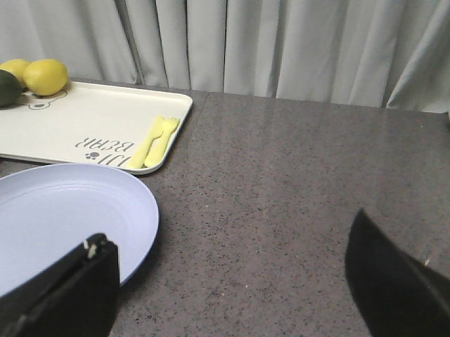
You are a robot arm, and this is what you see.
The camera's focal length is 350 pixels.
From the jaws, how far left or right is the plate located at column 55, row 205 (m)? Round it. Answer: left: 0.21
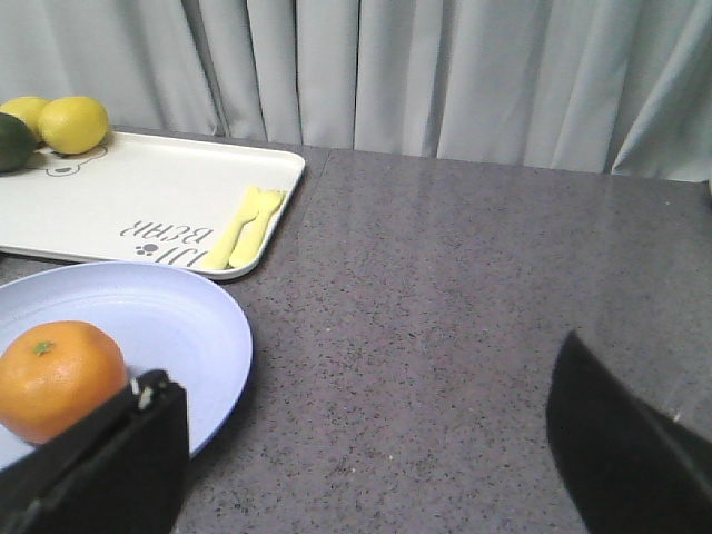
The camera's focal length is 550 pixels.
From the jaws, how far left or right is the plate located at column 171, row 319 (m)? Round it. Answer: left: 0.15
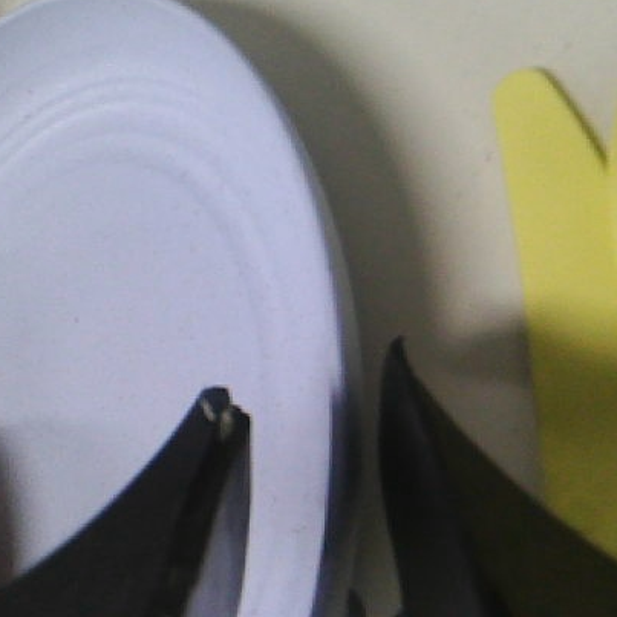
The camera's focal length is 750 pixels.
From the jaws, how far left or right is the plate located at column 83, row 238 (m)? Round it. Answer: left: 0.06
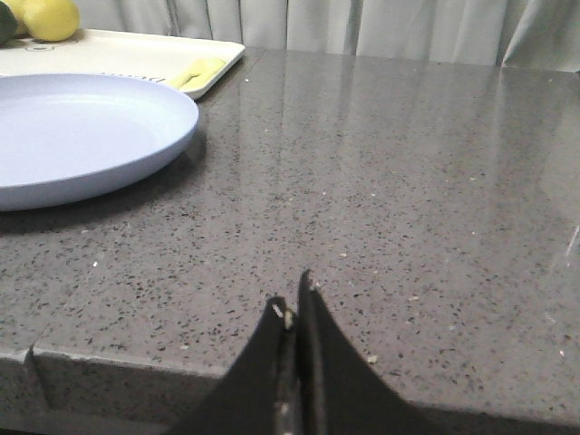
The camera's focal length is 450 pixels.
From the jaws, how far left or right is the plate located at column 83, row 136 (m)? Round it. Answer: left: 0.17
